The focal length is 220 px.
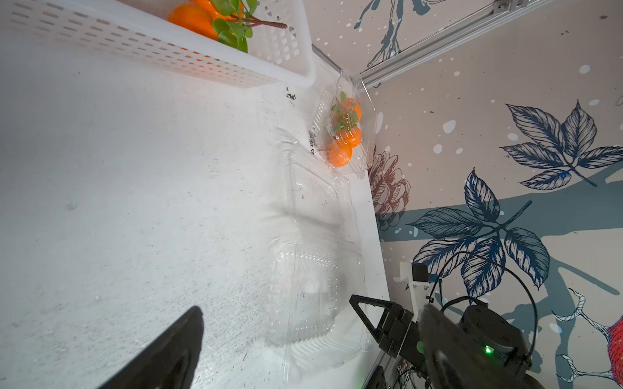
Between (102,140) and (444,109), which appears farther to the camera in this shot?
(444,109)

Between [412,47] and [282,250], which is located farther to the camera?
[412,47]

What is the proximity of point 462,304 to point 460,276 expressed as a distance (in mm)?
72

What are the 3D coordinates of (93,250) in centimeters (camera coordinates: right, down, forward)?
(-17.3, 4.2, 17.7)

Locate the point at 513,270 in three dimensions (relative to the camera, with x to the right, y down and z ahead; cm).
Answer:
(48.1, 17.0, 53.6)

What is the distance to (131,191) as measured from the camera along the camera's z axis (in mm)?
203

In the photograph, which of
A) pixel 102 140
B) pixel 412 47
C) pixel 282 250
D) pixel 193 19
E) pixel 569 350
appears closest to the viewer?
pixel 102 140

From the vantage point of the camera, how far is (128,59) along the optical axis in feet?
0.70

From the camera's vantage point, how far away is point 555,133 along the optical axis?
0.48 metres

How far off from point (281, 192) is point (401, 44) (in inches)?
22.29

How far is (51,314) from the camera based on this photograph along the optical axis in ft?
0.51

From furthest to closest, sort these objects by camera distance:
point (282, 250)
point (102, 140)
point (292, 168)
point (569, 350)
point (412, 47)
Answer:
1. point (412, 47)
2. point (569, 350)
3. point (292, 168)
4. point (282, 250)
5. point (102, 140)

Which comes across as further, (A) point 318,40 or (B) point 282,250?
(A) point 318,40

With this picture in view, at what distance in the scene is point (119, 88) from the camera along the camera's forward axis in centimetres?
20.6

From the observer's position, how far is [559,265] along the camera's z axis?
0.49 metres

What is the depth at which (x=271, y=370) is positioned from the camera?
0.30m

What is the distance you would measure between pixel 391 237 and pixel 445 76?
1.524ft

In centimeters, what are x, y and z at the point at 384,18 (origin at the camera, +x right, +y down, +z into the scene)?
(17.8, -40.1, 53.1)

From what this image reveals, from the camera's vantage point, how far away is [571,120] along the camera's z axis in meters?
0.47

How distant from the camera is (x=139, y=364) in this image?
0.07 m

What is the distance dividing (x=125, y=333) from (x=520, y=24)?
34.49 inches

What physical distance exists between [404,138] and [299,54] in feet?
1.60

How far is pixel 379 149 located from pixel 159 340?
736mm
